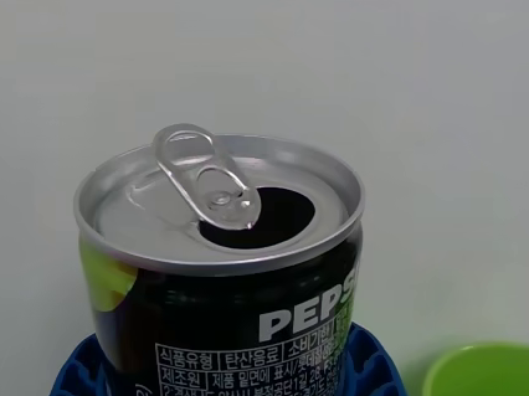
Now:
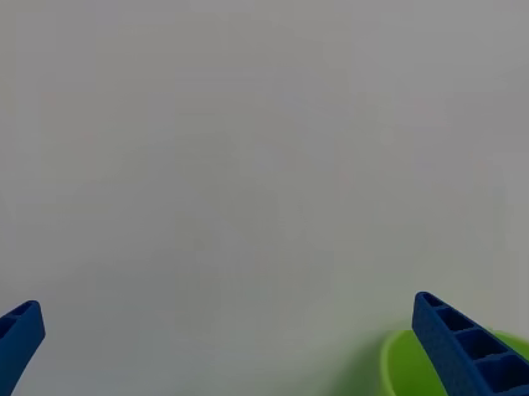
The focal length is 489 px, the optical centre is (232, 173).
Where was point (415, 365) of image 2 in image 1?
[462, 391]
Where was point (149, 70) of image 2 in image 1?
[134, 95]
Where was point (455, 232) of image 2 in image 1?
[505, 244]
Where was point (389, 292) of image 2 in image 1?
[430, 312]
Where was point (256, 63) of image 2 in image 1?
[260, 78]
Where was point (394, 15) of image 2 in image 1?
[424, 9]
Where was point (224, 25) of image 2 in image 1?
[219, 37]
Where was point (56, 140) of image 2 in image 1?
[33, 181]
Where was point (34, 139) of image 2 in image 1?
[7, 181]
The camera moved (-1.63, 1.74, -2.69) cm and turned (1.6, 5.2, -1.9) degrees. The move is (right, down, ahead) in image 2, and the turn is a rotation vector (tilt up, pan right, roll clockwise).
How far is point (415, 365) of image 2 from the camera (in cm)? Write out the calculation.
Match in image 1: (462, 391)
Lens distortion: small
Without the rotation = (462, 391) rotated by (-1.6, -5.2, 1.9) degrees = (405, 406)
Shift in y = 406 - 365 = 41 px
Pixels from centre = 406 - 173 = 233 px
Depth = (focal length * move down - pixels from centre * move ahead) / shift = (489 * 1.74 - 233 * (-2.69)) / 41 = (850.86 - (-626.77)) / 41 = 1477.63 / 41 = 36.0 cm
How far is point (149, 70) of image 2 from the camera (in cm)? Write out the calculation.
Match in image 1: (134, 95)
Lens distortion: small
Without the rotation = (134, 95) rotated by (-1.6, -5.2, 1.9) degrees = (90, 103)
Shift in x = 90 - 149 = -59 px
Pixels from centre = 90 - 232 = -142 px
Depth = (focal length * move right - pixels from centre * move ahead) / shift = (489 * (-1.63) - (-142) * (-2.69)) / (-59) = (-797.07 - 381.98) / (-59) = -1179.05 / (-59) = 20.0 cm
